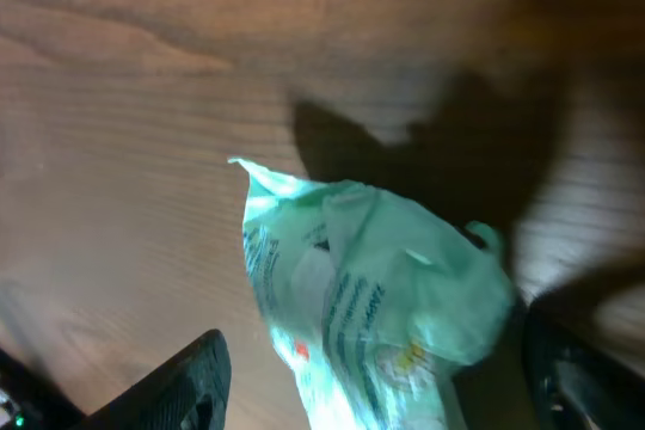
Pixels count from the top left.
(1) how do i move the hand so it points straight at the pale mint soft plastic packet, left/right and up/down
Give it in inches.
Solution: Right: 0.2 inches, up: 1.0 inches.
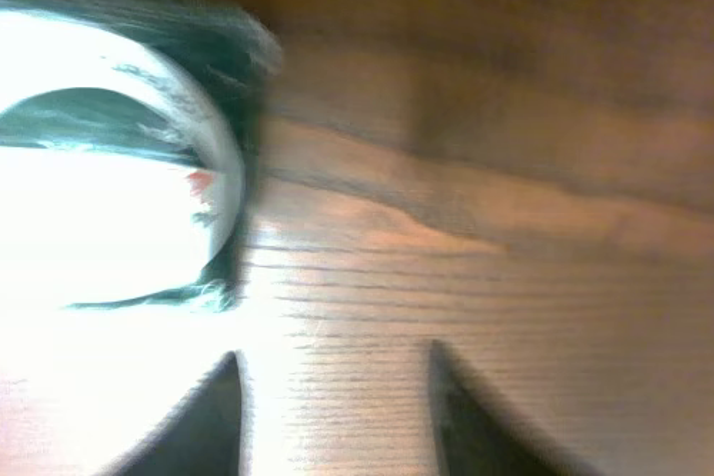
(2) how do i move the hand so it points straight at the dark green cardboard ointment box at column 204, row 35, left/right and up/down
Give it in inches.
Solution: Left: 0.8 inches, up: 2.6 inches.
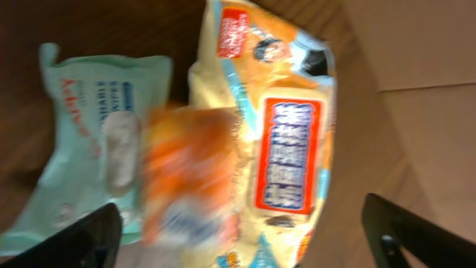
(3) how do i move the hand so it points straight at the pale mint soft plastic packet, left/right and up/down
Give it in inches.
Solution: Left: 2.8 inches, up: 1.5 inches.
